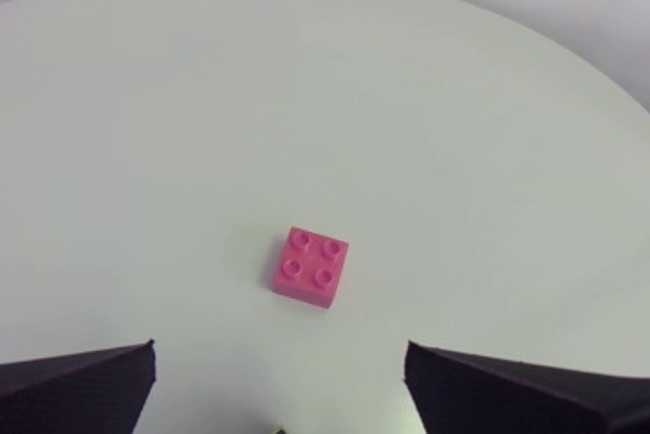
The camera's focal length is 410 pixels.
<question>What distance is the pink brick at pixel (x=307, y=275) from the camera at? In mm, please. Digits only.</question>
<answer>203</answer>
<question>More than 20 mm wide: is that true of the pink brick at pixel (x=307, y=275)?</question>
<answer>yep</answer>
